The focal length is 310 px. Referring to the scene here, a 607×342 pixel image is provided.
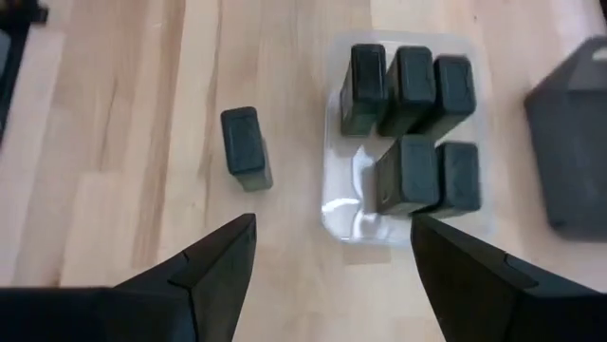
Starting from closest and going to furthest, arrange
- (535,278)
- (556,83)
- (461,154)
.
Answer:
(535,278)
(461,154)
(556,83)

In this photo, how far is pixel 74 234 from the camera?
31.0 cm

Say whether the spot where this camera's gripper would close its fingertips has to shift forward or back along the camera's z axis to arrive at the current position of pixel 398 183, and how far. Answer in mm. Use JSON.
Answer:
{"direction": "forward", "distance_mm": 140}

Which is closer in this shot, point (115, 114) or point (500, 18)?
point (115, 114)

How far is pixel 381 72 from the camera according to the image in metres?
0.267

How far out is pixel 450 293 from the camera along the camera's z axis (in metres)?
0.082

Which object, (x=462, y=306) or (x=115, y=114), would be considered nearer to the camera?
(x=462, y=306)

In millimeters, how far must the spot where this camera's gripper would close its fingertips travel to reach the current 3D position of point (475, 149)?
198

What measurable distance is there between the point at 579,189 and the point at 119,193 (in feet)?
1.489

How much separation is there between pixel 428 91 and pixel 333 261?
18.4cm

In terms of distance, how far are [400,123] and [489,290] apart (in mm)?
247

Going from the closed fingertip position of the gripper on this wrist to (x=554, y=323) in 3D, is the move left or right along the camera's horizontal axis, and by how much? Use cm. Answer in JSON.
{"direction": "right", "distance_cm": 3.2}

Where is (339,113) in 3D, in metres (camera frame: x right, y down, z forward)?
(0.040, -0.066, 0.351)

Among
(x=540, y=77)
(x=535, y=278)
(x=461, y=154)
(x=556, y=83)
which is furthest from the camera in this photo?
(x=540, y=77)

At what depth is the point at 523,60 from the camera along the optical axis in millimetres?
375

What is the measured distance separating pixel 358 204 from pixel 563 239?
0.720 feet

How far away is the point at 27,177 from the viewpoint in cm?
32.3

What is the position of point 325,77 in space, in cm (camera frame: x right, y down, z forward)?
(2.5, -11.1, 36.2)

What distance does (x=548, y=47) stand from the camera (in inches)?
14.96

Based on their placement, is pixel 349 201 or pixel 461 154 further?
pixel 349 201

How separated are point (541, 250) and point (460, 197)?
15.9 cm

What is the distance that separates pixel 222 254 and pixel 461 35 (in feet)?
1.385

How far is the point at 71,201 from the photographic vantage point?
31.8 cm

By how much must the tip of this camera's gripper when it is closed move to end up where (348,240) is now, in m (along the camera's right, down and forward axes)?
(0.035, 0.053, 0.206)

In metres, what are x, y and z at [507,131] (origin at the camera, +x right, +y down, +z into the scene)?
(0.235, -0.046, 0.350)

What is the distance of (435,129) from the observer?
0.292 metres

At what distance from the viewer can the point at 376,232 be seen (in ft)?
1.044
